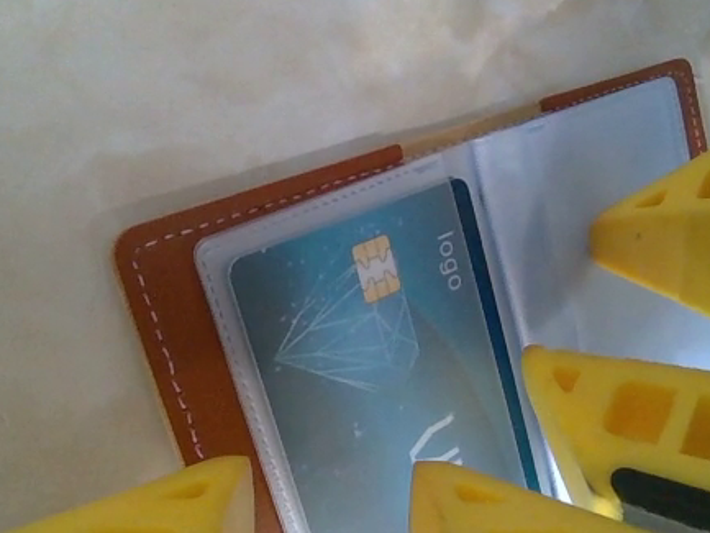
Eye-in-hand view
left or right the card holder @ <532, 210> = right
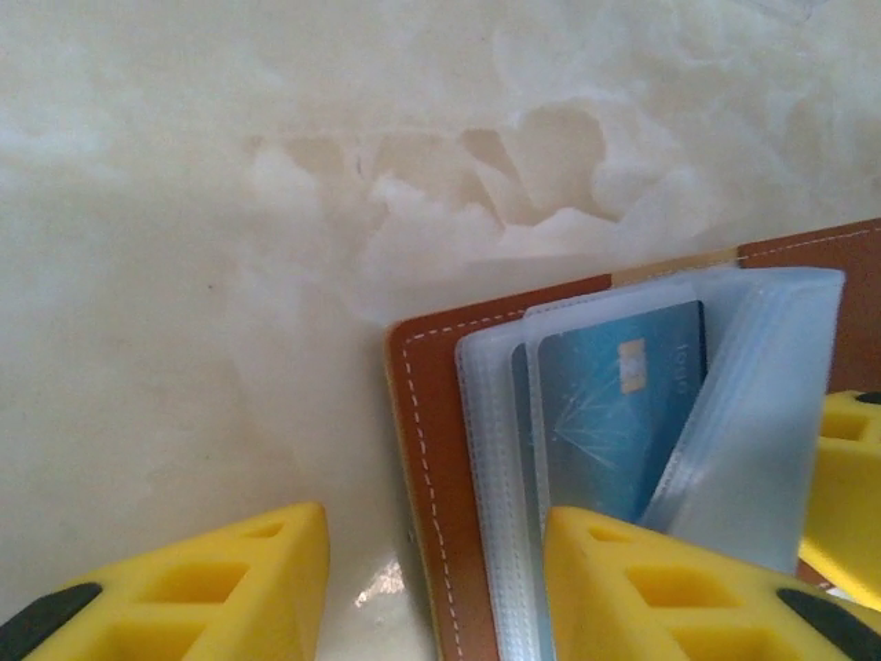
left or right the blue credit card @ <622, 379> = right
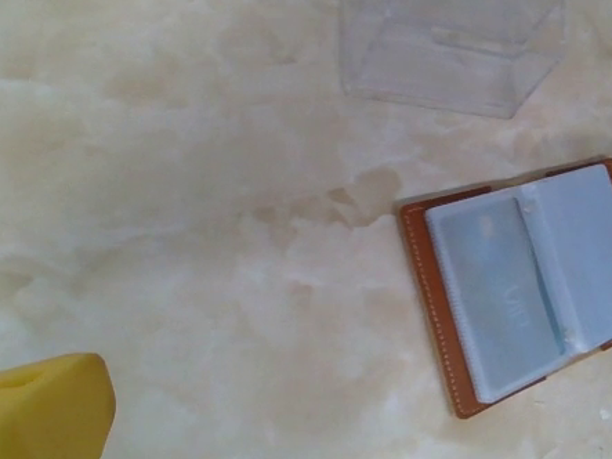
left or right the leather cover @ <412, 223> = right
